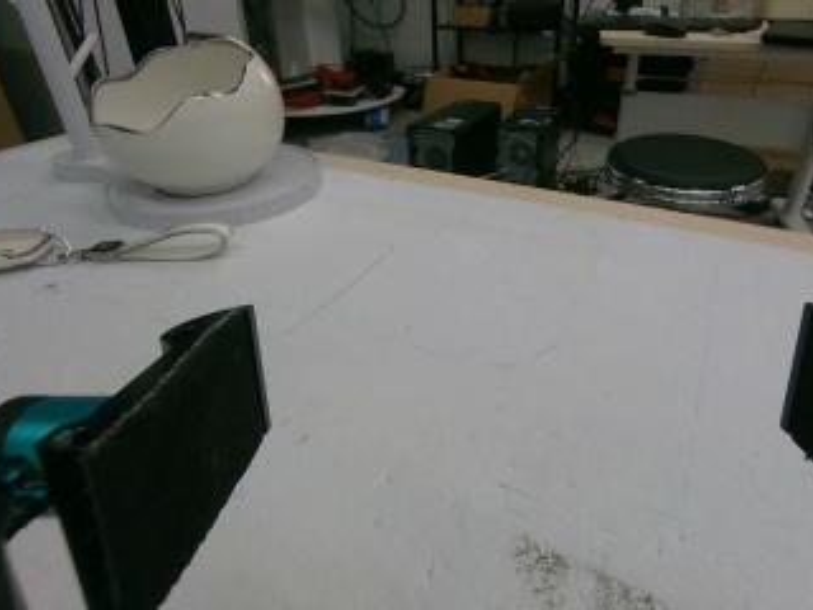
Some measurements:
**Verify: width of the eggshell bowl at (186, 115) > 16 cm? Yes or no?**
No.

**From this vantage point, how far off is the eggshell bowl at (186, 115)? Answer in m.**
0.364

